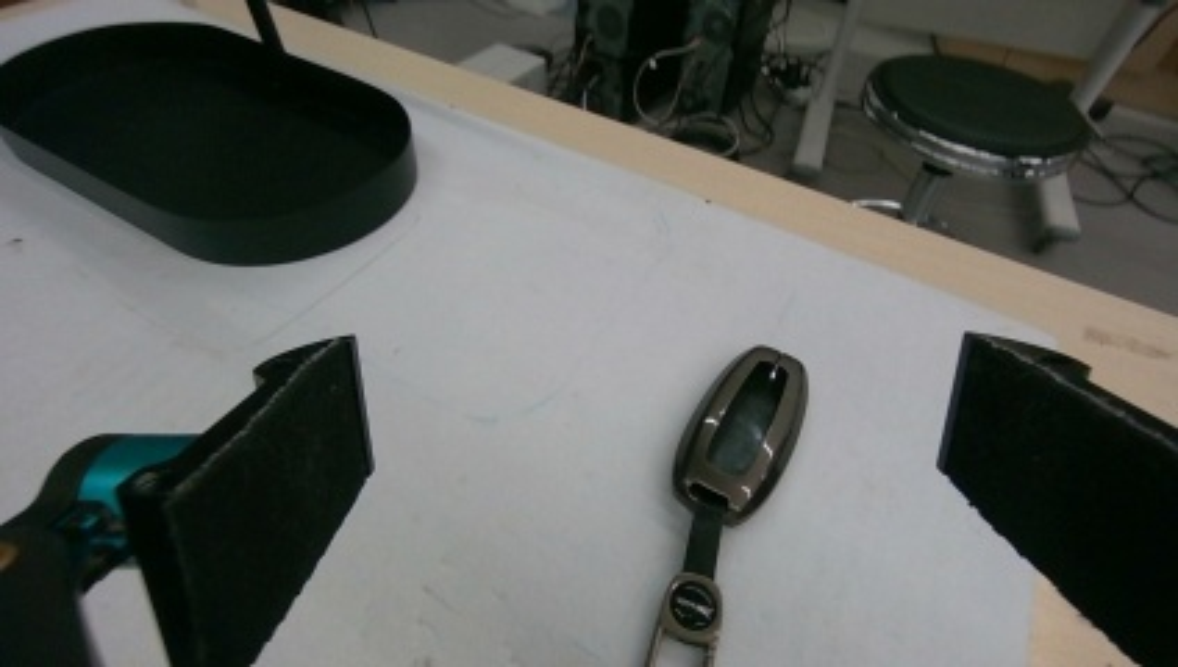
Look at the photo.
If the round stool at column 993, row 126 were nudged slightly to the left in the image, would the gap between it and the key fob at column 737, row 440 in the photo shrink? yes
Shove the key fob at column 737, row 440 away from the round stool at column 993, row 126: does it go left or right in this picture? left
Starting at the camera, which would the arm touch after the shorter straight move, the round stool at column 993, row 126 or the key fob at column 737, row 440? the key fob
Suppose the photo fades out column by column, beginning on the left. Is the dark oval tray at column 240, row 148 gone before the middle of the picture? yes
